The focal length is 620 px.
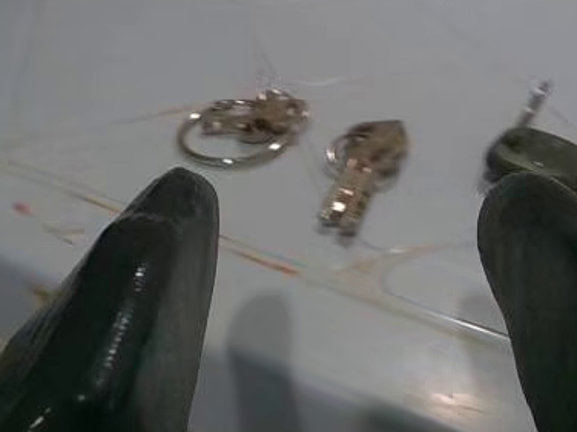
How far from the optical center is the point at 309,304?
158 mm

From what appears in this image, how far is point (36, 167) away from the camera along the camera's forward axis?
0.206 m

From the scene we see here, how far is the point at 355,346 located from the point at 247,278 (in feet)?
0.118

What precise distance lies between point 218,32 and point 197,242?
0.243m

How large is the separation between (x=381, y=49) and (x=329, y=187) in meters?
0.122

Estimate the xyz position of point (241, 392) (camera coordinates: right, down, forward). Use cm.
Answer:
(-1.1, 4.0, 14.4)

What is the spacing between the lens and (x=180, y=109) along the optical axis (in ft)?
0.780

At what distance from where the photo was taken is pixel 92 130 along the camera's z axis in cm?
22.5

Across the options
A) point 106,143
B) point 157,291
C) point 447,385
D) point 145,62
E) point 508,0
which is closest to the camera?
point 157,291

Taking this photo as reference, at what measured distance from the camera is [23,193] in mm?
195

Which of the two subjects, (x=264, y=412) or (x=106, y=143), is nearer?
(x=264, y=412)

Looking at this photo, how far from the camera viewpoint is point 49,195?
0.637 feet

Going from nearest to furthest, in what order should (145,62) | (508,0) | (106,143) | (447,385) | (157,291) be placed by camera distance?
1. (157,291)
2. (447,385)
3. (106,143)
4. (145,62)
5. (508,0)

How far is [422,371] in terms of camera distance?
141mm

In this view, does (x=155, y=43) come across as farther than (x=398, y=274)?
Yes

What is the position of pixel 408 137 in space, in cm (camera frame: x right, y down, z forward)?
(4.4, -2.9, 22.1)

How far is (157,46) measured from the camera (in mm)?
292

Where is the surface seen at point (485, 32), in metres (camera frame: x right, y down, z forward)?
(0.103, -0.096, 0.311)

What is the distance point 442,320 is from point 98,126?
0.145 meters

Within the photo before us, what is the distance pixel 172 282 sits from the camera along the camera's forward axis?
0.233 feet

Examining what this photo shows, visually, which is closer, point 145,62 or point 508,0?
point 145,62

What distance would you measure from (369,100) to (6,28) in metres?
0.196

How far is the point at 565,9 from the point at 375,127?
201 millimetres
